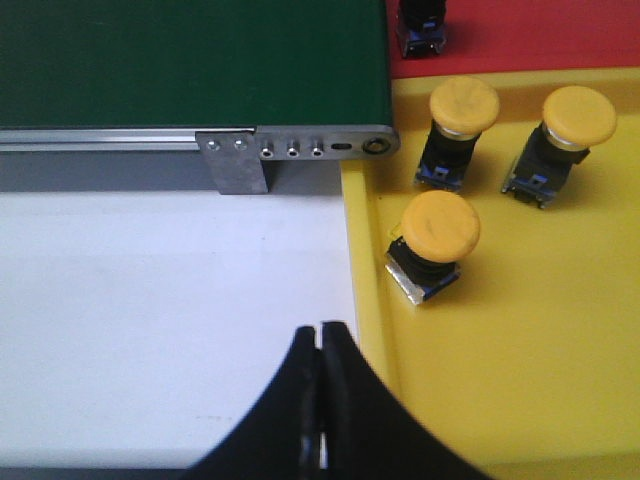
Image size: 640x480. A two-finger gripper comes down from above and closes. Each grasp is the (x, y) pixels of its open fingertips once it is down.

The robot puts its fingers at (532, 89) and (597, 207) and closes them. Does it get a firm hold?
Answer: Yes

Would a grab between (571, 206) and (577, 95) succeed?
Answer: Yes

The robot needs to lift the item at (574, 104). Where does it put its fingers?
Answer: [[512, 120], [608, 172]]

